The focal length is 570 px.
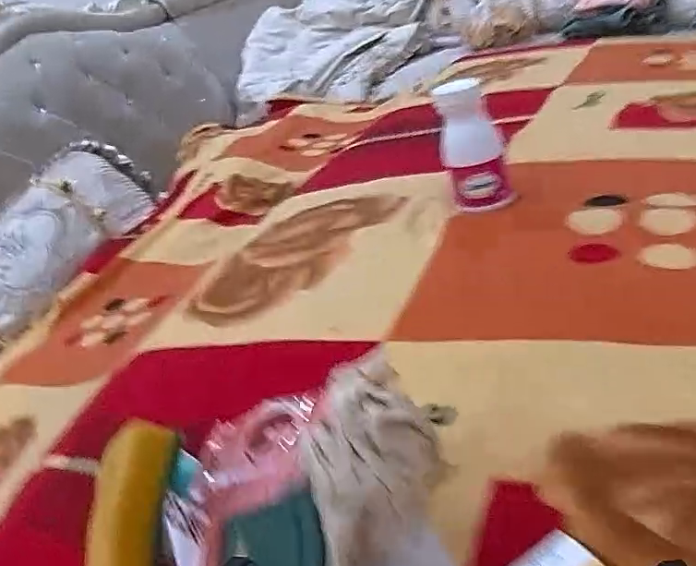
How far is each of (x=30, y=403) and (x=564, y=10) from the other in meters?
1.426

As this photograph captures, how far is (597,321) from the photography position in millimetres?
302

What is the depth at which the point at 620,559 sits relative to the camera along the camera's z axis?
0.607 feet

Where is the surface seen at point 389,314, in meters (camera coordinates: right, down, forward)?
(0.028, 0.021, 0.385)

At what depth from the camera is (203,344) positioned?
1.489 ft

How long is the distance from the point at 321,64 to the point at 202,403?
4.543ft

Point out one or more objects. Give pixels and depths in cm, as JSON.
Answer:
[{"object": "padded headboard", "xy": [6, 132], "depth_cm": 108.8}]

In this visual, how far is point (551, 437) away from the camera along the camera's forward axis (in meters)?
0.249

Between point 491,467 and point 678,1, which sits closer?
point 491,467

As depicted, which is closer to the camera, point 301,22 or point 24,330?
point 24,330

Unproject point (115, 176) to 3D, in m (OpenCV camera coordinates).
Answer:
(-0.503, -0.249, 1.155)

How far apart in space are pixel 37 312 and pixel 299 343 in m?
0.733

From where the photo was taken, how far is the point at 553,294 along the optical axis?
1.106 feet

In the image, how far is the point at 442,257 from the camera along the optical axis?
1.378 ft

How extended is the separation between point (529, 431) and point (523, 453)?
0.54 inches

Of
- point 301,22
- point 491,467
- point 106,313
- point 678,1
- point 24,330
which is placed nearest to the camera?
point 491,467

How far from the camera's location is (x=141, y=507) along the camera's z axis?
232 mm

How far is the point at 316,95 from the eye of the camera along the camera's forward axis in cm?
151.1
